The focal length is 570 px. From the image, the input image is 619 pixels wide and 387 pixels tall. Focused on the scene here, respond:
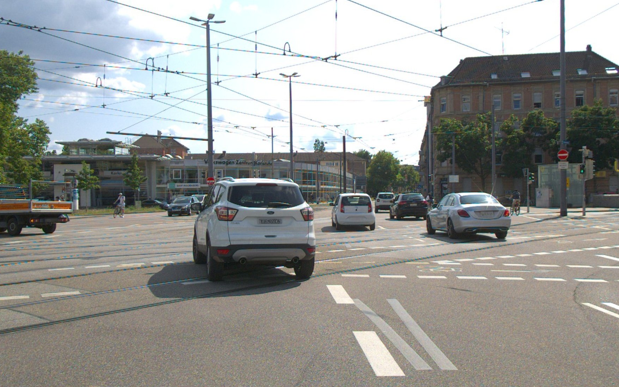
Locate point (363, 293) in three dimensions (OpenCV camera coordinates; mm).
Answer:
(804, 1422, 8473)

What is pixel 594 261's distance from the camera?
495 inches

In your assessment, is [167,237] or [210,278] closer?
[210,278]

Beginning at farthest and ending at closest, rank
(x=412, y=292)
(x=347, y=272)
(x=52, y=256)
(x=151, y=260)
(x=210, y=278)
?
1. (x=52, y=256)
2. (x=151, y=260)
3. (x=347, y=272)
4. (x=210, y=278)
5. (x=412, y=292)

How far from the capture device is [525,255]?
1361 cm

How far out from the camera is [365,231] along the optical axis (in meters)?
22.2

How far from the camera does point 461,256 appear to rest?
42.7 feet

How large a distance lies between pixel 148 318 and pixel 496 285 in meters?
5.59

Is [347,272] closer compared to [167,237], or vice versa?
[347,272]

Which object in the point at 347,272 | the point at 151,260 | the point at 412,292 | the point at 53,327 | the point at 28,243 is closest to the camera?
the point at 53,327

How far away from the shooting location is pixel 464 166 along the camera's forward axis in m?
70.5

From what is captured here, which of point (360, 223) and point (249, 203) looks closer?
point (249, 203)

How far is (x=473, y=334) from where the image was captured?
241 inches

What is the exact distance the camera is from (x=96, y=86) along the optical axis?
2112cm

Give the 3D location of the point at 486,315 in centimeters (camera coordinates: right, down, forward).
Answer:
(221, 145, 710)

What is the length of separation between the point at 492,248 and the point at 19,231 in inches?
691

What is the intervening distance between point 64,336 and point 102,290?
122 inches

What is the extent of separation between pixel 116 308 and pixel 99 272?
4.00 metres

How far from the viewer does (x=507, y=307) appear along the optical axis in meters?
7.54

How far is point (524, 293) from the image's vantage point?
862cm

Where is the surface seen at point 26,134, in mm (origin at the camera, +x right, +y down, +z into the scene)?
(-30622, -6063, 61063)

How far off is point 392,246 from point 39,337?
36.3ft

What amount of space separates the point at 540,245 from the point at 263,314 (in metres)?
11.1
